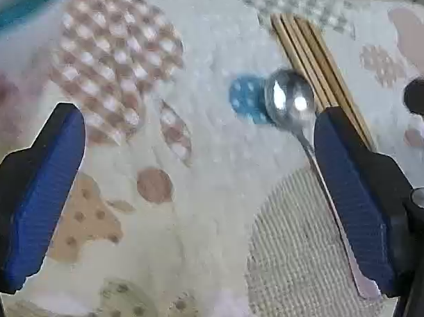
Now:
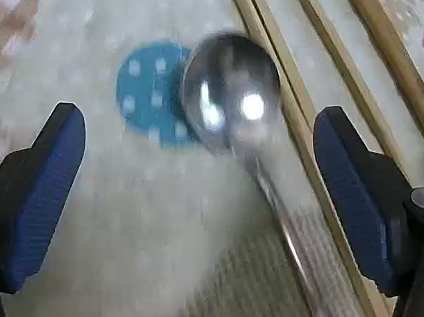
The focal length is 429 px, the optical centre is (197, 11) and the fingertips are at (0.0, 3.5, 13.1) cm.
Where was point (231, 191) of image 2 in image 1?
[290, 147]
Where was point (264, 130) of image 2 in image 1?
[306, 116]
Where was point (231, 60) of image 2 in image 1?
[288, 81]
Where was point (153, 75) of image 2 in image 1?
[247, 90]
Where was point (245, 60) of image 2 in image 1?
[296, 81]
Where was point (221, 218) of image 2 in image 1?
[285, 160]
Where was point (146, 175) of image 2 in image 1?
[247, 136]
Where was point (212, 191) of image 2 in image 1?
[280, 146]
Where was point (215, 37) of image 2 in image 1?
[279, 71]
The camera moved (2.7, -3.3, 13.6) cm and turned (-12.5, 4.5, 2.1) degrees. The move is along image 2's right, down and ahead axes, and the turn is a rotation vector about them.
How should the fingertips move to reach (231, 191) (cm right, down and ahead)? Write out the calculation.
Match in image 1: (290, 147)
Lens distortion: large, but it has little effect on this depth
Without the rotation = (290, 147) rotated by (12.5, -4.5, -2.1) degrees = (255, 45)
Disparity in y = 45 - 191 = -146 px
Pixels from centre = 45 - 11 = 34 px
Depth = (focal length · move down - pixels from centre · move ahead) / disparity = (429 · (-3.3) - 34 · 13.6) / (-146) = (-1415.7 - 462.4) / (-146) = -1878.1 / (-146) = 12.9 cm
Right of the camera ≈ 1.1 cm
Down from the camera ≈ 5.8 cm
From the fingertips = (right, down, depth) - fingertips = (1.1, 5.8, 12.9) - (0.0, 3.5, 13.1) = (1.1, 2.3, -0.2) cm
Would closing now pinch that exact spot? no
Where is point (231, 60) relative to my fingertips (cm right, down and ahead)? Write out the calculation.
Match in image 1: (288, 81)
Lens distortion: small
Without the rotation = (288, 81) rotated by (12.5, -4.5, -2.1) degrees = (253, -16)
Disparity in y = -16 - 60 = -76 px
Pixels from centre = -16 - 11 = -27 px
Depth = (focal length · move down - pixels from centre · move ahead) / disparity = (429 · (-3.3) - (-27) · 13.6) / (-76) = (-1415.7 - (-367.2)) / (-76) = -1048.5 / (-76) = 13.8 cm
Right of the camera = (x - centre x) · depth / focal length = (231 - 197) · 13.8 / 429 = 1.1 cm
Down from the camera = (y - centre y) · depth / focal length = (60 - 11) · 13.8 / 429 = 1.6 cm
From the fingertips = (right, down, depth) - fingertips = (1.1, 1.6, 13.8) - (0.0, 3.5, 13.1) = (1.1, -1.9, 0.7) cm
Would closing now pinch that exact spot? maybe
